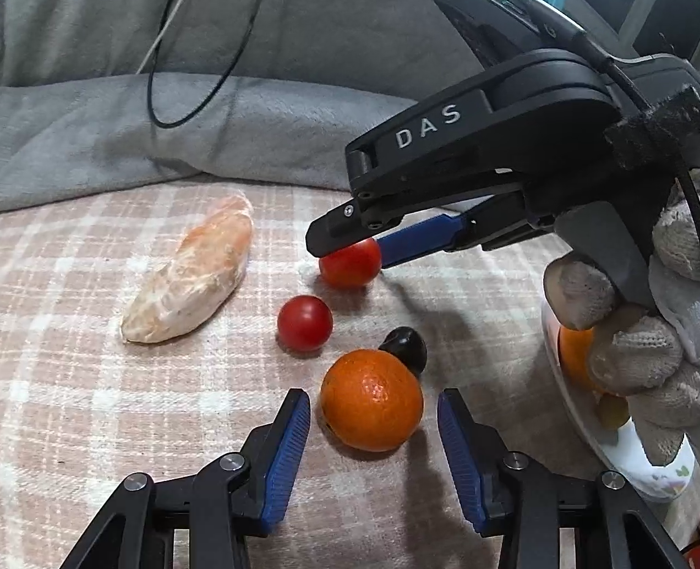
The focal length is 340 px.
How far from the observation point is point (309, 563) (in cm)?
8.8

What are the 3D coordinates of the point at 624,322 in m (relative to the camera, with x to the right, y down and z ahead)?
(0.088, 0.010, 0.082)

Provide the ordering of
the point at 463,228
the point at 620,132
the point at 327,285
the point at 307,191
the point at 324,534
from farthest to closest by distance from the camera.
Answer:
the point at 307,191 > the point at 327,285 > the point at 463,228 > the point at 324,534 > the point at 620,132

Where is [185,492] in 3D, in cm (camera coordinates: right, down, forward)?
(-4.3, 5.1, 6.7)

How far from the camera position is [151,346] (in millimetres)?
131

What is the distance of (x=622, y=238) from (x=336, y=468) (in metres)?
0.132

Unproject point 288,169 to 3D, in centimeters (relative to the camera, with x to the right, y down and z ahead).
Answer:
(-4.5, -8.3, 23.4)

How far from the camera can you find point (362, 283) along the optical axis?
0.178m

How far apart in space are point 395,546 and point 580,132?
149mm

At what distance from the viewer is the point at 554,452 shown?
0.474ft

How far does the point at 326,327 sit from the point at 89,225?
0.533 feet

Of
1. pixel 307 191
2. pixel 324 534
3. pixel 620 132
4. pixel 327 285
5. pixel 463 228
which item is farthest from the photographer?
pixel 307 191

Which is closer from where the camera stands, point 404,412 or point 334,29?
point 404,412

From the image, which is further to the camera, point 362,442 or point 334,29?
point 334,29

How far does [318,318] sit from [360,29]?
0.224 m

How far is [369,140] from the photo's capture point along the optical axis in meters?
0.098

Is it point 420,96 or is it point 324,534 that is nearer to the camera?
point 324,534

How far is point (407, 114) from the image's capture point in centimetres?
8.9

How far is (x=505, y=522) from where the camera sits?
0.056m

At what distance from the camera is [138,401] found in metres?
0.112

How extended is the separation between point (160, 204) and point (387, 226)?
0.152 metres

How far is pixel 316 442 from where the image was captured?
0.125m
